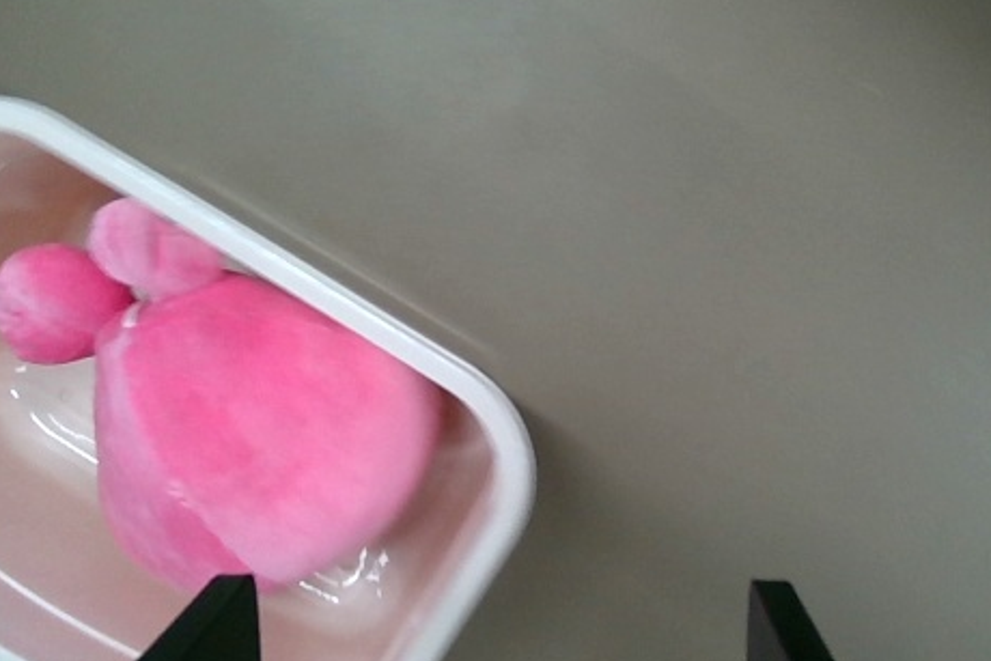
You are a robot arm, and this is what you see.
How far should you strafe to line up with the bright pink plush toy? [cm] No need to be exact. Left 13 centimetres.
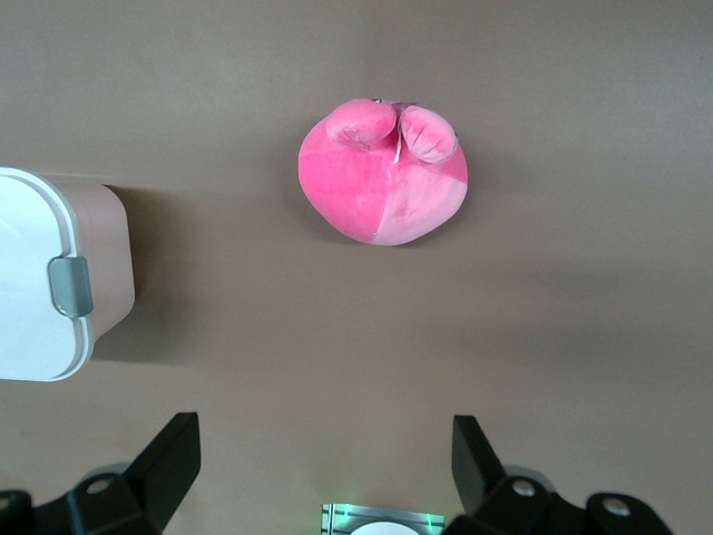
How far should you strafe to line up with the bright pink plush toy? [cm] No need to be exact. Right 3 centimetres.
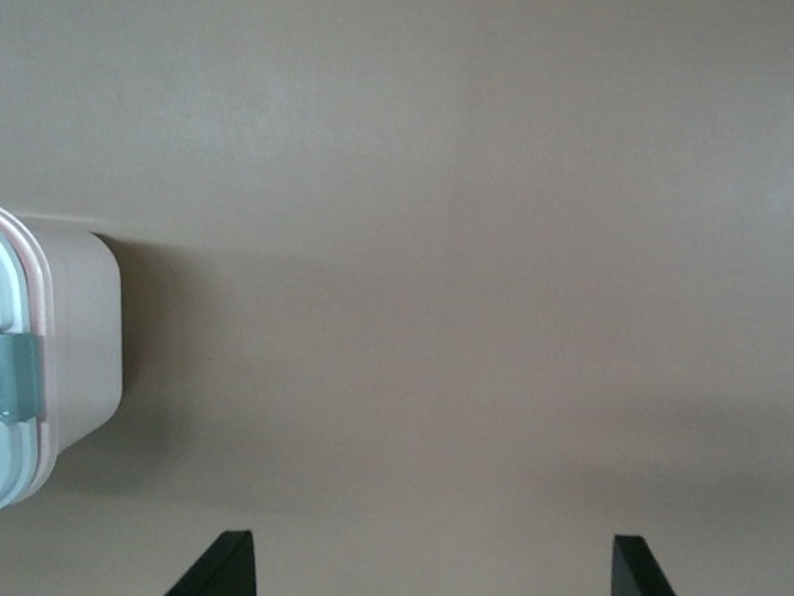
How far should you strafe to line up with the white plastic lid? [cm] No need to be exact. Left 33 centimetres.
